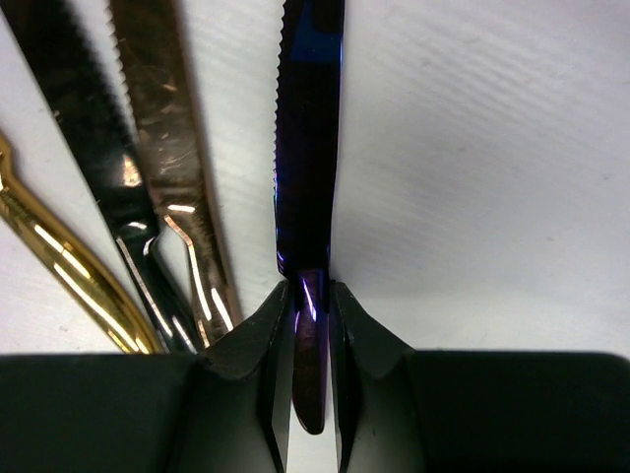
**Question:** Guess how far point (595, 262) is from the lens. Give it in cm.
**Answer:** 13.6 cm

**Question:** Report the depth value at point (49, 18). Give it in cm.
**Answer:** 9.9 cm

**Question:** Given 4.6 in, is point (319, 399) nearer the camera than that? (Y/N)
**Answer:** N

